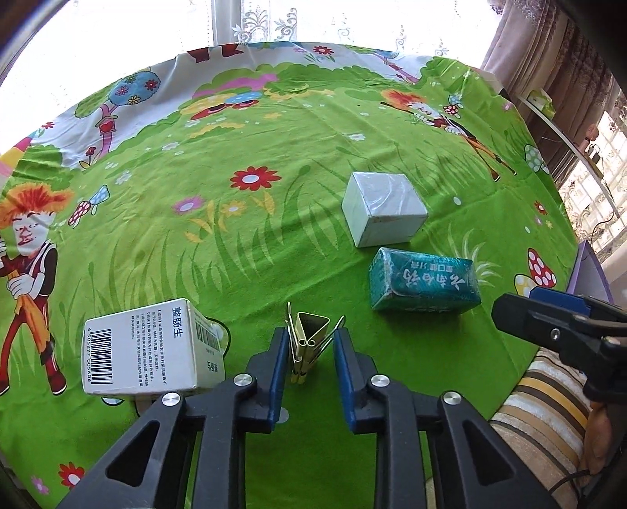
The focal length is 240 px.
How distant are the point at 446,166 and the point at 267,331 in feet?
0.839

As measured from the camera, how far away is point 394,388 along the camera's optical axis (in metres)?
0.072

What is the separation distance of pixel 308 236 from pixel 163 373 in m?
0.121

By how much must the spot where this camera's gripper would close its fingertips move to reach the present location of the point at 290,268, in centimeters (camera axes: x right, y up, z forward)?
(-1.1, 3.6, 2.0)

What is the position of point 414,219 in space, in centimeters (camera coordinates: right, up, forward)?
(6.7, 3.2, 14.1)

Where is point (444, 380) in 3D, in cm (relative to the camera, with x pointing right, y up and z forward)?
(8.4, -6.8, 12.3)

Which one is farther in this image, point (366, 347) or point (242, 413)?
point (366, 347)

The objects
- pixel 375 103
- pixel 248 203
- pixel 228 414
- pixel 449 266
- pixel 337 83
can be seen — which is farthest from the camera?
pixel 337 83

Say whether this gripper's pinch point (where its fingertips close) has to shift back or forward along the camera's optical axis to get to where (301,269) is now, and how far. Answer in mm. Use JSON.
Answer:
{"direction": "forward", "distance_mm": 20}

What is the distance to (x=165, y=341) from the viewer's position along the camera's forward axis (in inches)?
3.34

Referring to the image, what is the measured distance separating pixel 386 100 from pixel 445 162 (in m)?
0.174

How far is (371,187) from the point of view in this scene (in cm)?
14.3

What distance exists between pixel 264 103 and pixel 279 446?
36.1 cm

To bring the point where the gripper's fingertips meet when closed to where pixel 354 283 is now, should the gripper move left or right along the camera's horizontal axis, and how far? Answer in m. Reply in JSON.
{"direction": "right", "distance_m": 0.028}

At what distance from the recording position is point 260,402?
0.072 metres

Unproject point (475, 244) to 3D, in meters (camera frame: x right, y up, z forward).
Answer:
(0.146, 0.024, 0.175)

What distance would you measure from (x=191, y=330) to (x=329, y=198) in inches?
5.43

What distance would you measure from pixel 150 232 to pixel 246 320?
0.348 ft

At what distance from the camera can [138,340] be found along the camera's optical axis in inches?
3.28

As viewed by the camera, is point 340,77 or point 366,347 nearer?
point 366,347

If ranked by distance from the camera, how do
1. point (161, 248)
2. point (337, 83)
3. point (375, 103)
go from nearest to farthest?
point (161, 248) → point (375, 103) → point (337, 83)

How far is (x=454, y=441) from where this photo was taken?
0.152 ft

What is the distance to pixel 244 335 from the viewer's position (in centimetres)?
12.8

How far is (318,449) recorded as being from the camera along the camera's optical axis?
10.2 centimetres

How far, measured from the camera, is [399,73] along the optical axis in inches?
14.90

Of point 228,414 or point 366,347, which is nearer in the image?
point 228,414

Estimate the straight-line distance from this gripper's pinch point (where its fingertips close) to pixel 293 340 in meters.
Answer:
0.016
